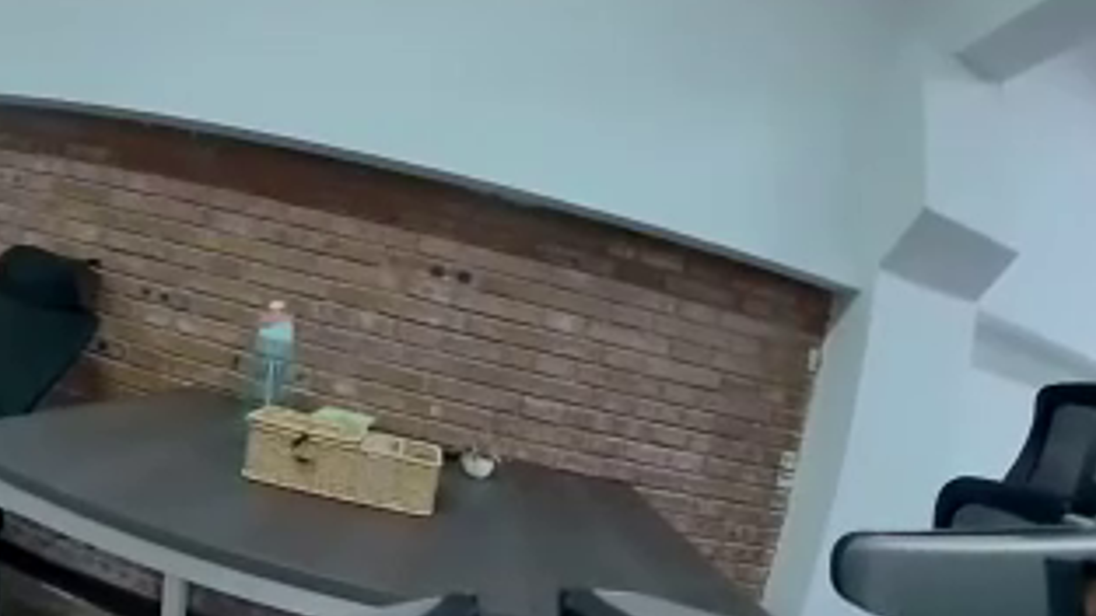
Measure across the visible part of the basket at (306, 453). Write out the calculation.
Actual size ≈ 31.2 cm
Edges: (249, 436), (440, 477)
Size in the image = √((440 − 249)² + (477 − 436)²) = 195 px
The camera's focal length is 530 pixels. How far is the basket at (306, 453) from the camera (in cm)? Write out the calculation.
Distance from the camera = focal length × actual size ÷ size in the image = 530 × 31.2 ÷ 195 = 84.8 cm
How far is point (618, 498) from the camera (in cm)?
121.4
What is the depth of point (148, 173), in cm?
128.2
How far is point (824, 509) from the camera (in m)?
1.336
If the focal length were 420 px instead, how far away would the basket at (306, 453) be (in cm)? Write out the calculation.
Distance from the camera = focal length × actual size ÷ size in the image = 420 × 31.2 ÷ 195 = 67.2 cm
